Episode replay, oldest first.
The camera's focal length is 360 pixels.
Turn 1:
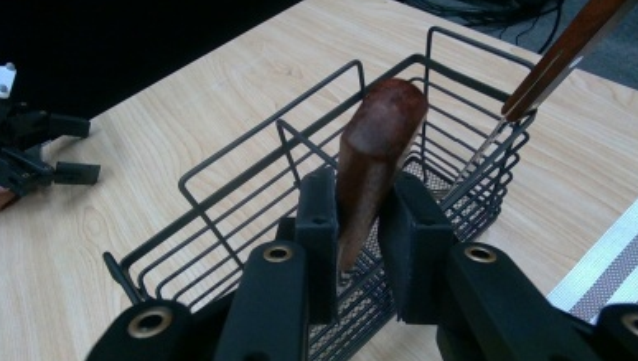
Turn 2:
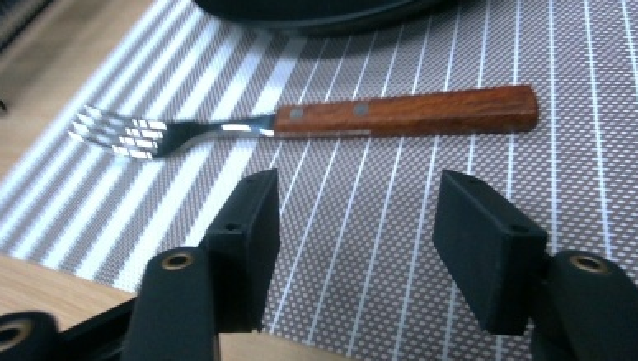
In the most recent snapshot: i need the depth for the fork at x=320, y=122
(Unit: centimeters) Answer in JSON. {"result_cm": 14.4}
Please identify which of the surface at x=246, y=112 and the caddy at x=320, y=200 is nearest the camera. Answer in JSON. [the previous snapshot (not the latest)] {"result": "caddy at x=320, y=200"}
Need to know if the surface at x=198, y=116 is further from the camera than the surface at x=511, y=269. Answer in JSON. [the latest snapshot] {"result": true}
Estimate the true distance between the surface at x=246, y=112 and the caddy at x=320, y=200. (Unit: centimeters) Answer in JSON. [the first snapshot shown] {"result_cm": 35.7}
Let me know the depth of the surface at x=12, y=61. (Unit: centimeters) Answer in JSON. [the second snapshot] {"result_cm": 29.5}
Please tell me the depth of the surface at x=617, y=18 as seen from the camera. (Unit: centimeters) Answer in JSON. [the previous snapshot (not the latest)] {"result_cm": 12.7}
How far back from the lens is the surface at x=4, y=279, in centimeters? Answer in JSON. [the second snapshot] {"result_cm": 15.9}
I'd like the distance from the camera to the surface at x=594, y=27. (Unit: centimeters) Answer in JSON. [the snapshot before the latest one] {"result_cm": 12.7}
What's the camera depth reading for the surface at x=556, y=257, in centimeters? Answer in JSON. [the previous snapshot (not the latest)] {"result_cm": 25.3}
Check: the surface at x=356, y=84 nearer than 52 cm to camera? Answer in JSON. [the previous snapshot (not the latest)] {"result": true}
